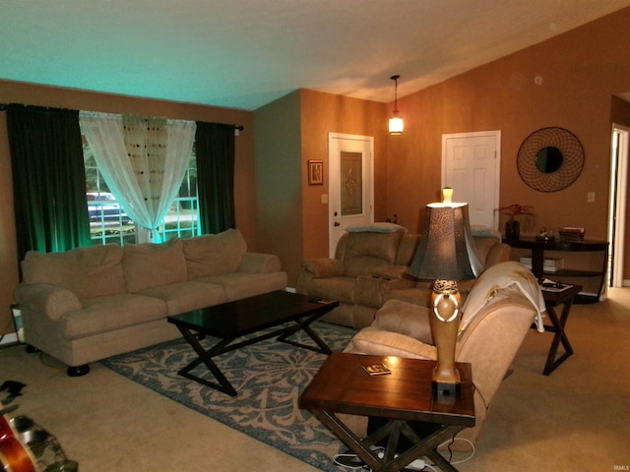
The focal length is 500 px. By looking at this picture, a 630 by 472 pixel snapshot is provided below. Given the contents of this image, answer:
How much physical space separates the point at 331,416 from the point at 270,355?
208cm

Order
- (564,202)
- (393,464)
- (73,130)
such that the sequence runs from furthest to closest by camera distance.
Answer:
(564,202), (73,130), (393,464)

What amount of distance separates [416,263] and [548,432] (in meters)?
1.41

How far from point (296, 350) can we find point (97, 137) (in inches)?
117

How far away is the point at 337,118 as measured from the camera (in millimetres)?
6527

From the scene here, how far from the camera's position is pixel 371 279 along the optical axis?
458 centimetres

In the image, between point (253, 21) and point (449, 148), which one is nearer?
point (253, 21)

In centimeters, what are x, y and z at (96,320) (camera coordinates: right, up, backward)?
(-167, -65, -385)

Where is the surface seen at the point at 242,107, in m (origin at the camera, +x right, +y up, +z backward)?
(-0.92, 1.64, -6.39)

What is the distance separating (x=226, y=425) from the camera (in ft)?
9.72

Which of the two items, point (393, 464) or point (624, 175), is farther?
point (624, 175)

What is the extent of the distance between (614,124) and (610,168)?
0.51 meters

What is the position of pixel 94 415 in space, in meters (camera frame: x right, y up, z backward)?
(-1.38, -1.12, -3.13)

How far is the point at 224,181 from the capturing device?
6.27m

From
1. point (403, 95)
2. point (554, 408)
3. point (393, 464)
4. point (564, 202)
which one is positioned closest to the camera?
point (393, 464)

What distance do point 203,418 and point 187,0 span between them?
2809mm

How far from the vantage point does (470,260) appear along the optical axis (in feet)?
7.23

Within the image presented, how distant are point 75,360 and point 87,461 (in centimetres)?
132

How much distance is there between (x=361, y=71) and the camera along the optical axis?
5746 millimetres

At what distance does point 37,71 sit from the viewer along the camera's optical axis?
4.35 meters

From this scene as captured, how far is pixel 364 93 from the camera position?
671 cm

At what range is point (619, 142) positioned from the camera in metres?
6.30

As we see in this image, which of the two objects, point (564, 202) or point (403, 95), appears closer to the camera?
point (564, 202)
